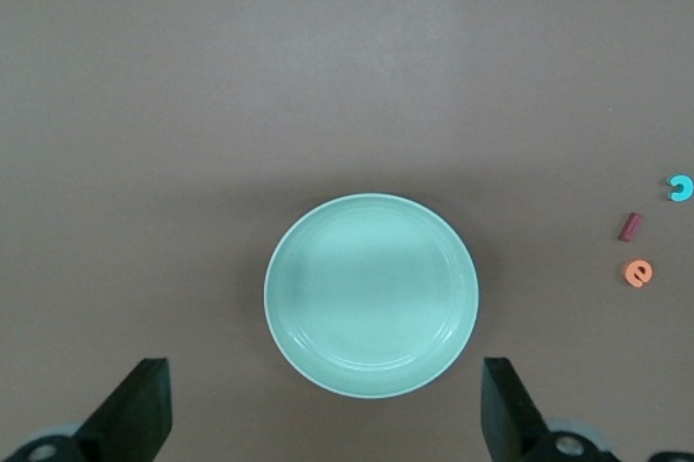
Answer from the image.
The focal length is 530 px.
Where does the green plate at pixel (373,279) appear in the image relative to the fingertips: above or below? Above.
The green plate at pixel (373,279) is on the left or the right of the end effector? Right.
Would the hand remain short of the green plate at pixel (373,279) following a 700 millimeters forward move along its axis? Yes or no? No.
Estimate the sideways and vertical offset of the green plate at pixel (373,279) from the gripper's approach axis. Right by 22 millimeters, then down by 71 millimeters.
